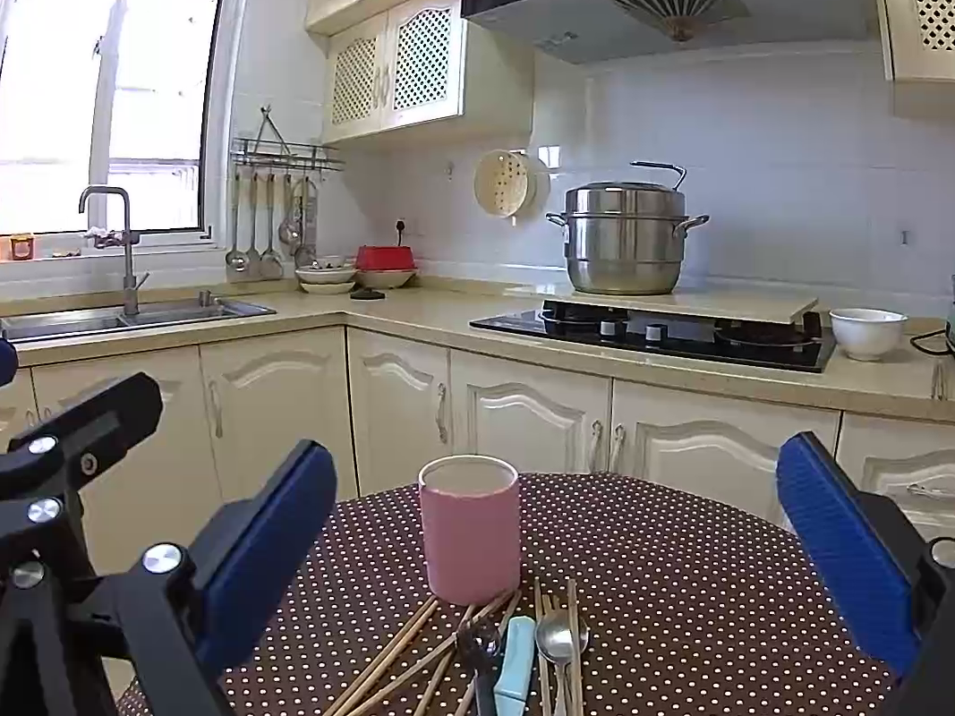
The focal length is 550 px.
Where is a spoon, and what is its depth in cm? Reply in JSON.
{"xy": [555, 641], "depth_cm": 33.8}
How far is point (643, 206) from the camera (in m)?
1.183
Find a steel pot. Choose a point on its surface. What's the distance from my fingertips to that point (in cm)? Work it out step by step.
Where the fingertips would meet: pixel (561, 435), depth ≈ 12.9 cm
Steel pot: pixel (625, 233), depth ≈ 119.2 cm
Ahead = object depth - fingertip depth = 119.2 - 12.9 = 106.3 cm
Right of the fingertips ≈ 14.7 cm
Down from the fingertips ≈ -14.6 cm
Straight-line distance = sqrt(ahead^2 + right^2 + down^2) = sqrt(106.3^2 + 14.7^2 + (-14.6)^2) = 108.3 cm
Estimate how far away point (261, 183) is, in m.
1.729
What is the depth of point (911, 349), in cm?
96.8
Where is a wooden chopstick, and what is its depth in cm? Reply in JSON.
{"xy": [416, 621], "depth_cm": 36.6}
